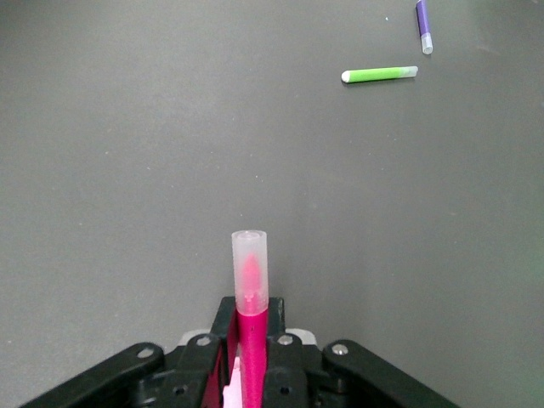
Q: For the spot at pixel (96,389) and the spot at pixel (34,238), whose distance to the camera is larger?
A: spot at pixel (34,238)
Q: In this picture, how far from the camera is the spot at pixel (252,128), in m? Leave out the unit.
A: 0.393
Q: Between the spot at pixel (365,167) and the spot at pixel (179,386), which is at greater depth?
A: spot at pixel (365,167)
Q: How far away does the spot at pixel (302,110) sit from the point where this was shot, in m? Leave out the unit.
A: 0.424
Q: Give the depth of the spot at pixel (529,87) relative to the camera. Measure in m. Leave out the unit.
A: 0.569
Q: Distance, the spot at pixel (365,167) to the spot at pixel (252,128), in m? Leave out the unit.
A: 0.147
